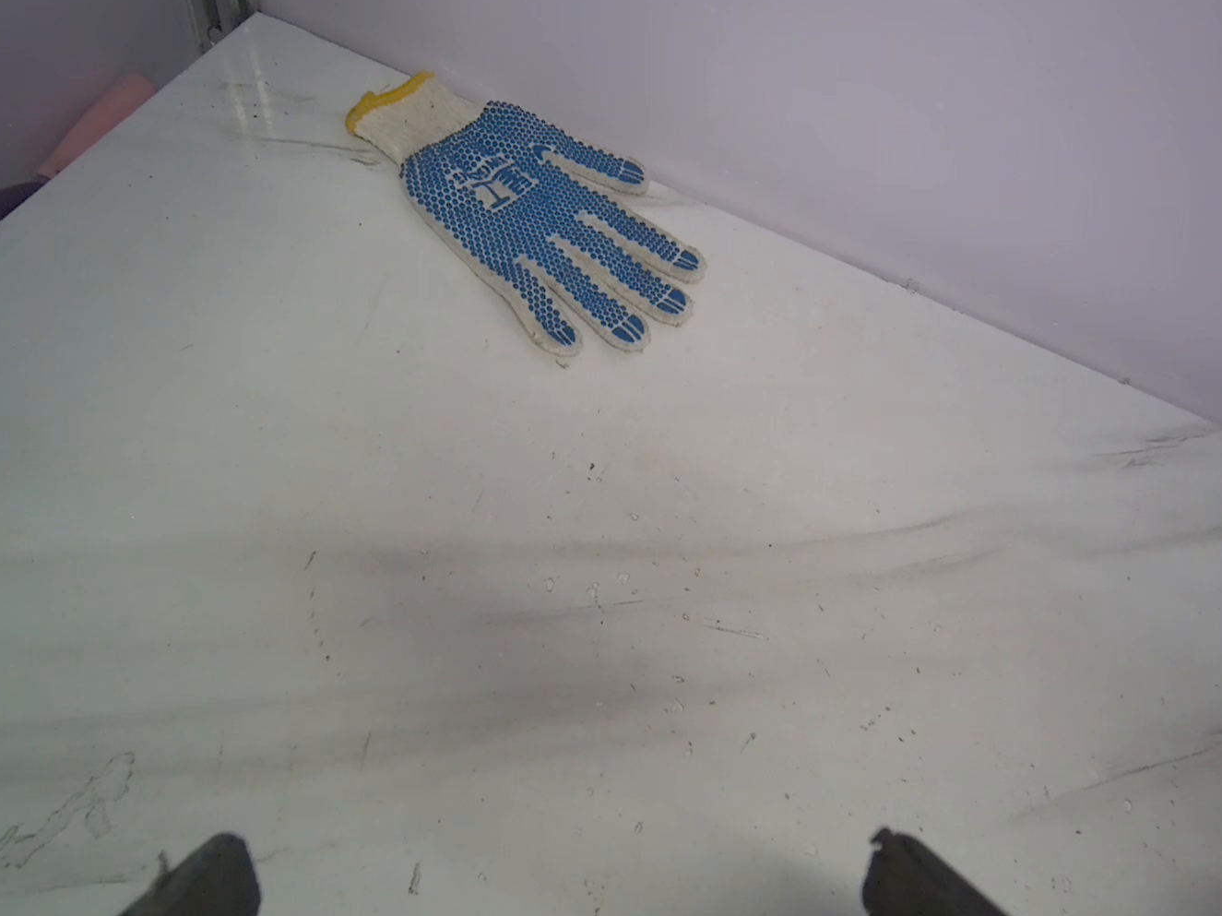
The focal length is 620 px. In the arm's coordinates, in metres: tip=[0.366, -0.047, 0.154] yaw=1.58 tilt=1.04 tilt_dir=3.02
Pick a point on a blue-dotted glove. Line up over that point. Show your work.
Blue-dotted glove: pixel (532, 215)
Spot straight below the gripper: (485, 905)
Offset right in the image ≈ 0.002 m
Offset up in the image ≈ 0.325 m
Image right, in the arm's axes = (cos(yaw), sin(yaw)) = (cos(1.58), sin(1.58)) = (-0.009, 1.000)
Image up, in the arm's axes = (-sin(yaw), cos(yaw)) = (-1.000, -0.009)
Move = offset right · image right + offset up · image up = 0.002 · (-0.009, 1.000) + 0.325 · (-1.000, -0.009) = (-0.325, -0.001) m
Goal = tip + move = (0.366, -0.047) + (-0.325, -0.001) = (0.041, -0.048) m
Distance to move = √((-0.325)² + (-0.001)²) = 0.325 m
Lined up already (within 0.02 m)? 0.325 ≥ 0.02, so no
